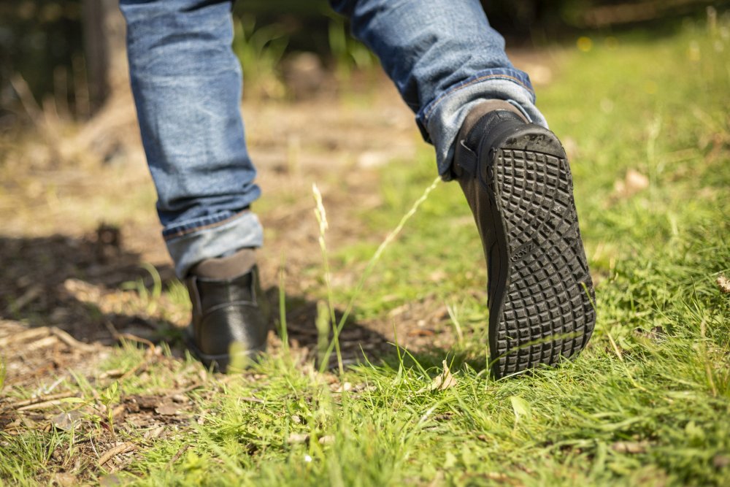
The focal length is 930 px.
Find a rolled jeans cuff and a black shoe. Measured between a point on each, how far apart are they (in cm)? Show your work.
Rolled jeans cuff: at (467, 98), depth ~ 96.5 cm
Black shoe: at (527, 239), depth ~ 90.9 cm
Gap across the image ~ 15.6 cm
Depth gap = 96.5 - 90.9 = 5.6 cm
Straight-line distance = sqrt(gap across the image**2 + depth gap**2) = sqrt(15.6**2 + 5.6**2) = 16.6 cm
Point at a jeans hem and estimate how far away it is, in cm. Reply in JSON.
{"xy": [214, 241], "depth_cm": 109.9}
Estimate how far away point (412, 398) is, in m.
0.944
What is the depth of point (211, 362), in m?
1.134
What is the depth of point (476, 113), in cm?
95.3
